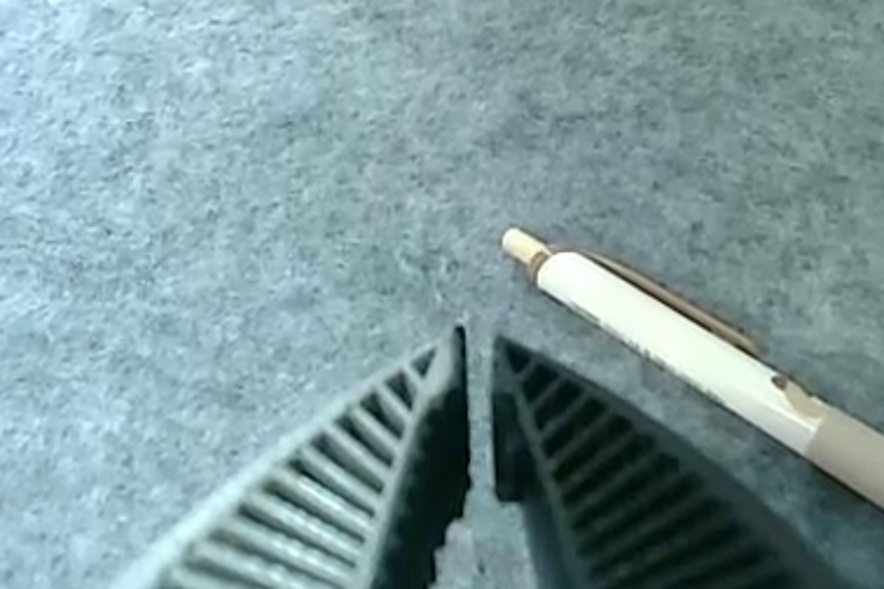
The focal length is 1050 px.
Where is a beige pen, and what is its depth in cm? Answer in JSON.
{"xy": [833, 447], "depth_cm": 16.9}
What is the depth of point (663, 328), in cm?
18.9
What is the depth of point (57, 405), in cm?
21.8
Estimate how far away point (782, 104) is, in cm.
21.9
